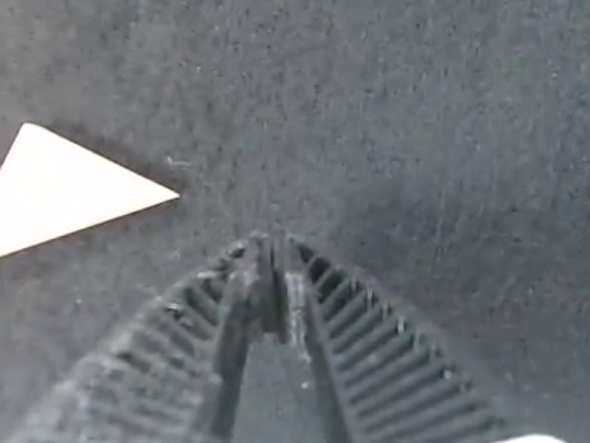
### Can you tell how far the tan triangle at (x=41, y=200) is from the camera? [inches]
5.9 inches

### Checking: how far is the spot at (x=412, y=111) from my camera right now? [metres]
0.161 metres

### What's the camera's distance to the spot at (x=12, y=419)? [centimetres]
15.9 centimetres

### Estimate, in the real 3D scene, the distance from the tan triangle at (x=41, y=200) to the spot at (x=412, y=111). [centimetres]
8.5 centimetres

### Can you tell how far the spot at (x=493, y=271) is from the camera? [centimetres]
16.3 centimetres

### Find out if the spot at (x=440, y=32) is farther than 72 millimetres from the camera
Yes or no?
yes

